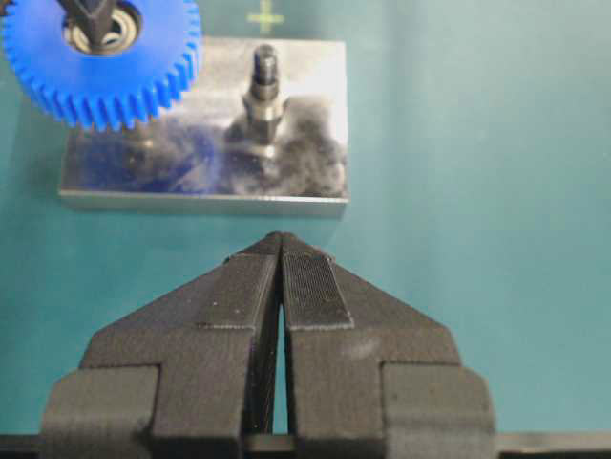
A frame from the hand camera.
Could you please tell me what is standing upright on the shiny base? A metal peg with a threaded tip is standing on the shiny base.
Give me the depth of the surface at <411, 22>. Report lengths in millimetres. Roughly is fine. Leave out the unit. 340
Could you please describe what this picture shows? A dark gripper points towards a shiny metal plate with a peg on it, with a blue toothed gear at the upper left, all over a teal surface.
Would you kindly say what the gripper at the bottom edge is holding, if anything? Nothing, it is empty.
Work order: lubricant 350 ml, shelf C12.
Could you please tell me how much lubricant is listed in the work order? The work order lists 350 ml of lubricant.
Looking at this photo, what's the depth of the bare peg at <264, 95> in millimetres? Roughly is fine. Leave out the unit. 265
